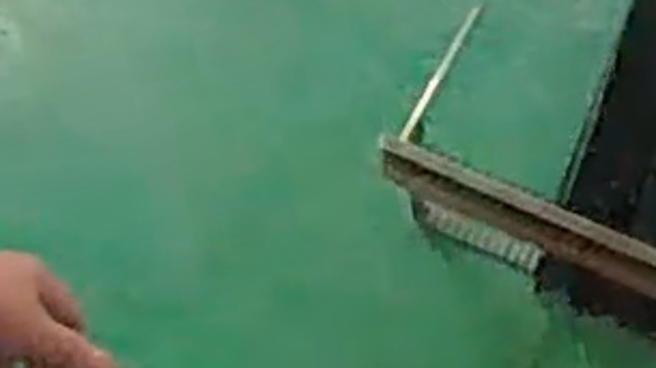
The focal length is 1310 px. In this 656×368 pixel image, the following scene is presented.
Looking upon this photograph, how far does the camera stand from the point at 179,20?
1936mm

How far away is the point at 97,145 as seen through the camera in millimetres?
1863

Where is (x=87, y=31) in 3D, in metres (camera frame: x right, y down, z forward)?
(-0.345, -0.221, 1.938)

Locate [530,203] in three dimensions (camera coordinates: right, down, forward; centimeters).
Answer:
(22.3, 2.2, 143.8)

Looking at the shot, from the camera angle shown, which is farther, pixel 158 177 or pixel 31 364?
pixel 158 177

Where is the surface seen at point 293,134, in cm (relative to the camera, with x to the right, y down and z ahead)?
(-4.7, -6.9, 184.9)

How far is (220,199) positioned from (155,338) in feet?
0.702

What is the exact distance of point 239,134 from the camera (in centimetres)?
185.1

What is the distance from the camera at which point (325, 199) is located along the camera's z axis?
5.886 ft

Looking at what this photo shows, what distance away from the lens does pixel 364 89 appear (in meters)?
1.875

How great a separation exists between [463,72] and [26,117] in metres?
0.608

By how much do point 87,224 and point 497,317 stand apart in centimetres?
56.4

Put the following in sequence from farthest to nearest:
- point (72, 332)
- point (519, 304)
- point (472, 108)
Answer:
point (472, 108)
point (519, 304)
point (72, 332)

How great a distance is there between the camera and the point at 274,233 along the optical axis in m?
1.783

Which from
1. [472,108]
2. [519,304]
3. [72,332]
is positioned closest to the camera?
[72,332]

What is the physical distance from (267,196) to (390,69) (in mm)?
257

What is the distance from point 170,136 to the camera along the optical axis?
6.098ft

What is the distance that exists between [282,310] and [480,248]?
0.883 feet

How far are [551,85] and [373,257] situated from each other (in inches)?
14.74

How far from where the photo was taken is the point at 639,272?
1.436 metres

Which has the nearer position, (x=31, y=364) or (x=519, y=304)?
(x=31, y=364)

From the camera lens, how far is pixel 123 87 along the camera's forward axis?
1.894 meters
